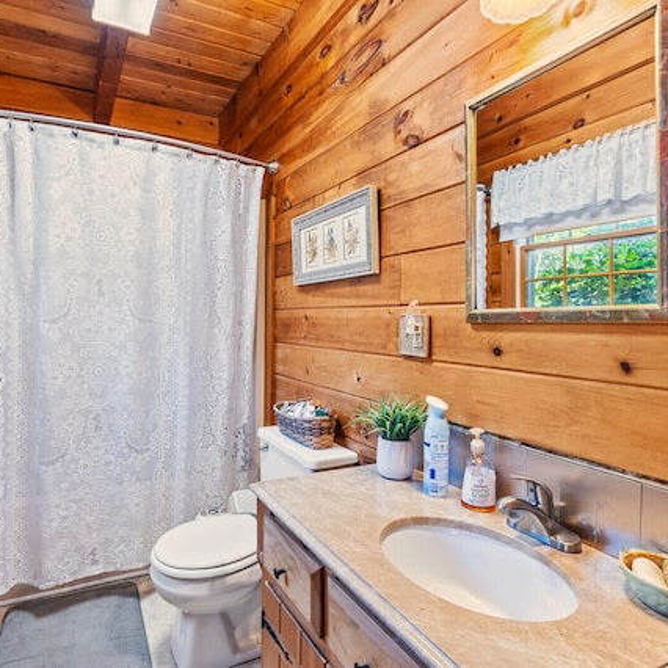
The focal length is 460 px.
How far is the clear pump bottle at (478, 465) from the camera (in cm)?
106.3
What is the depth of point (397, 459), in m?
1.267
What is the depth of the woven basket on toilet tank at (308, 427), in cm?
164.1
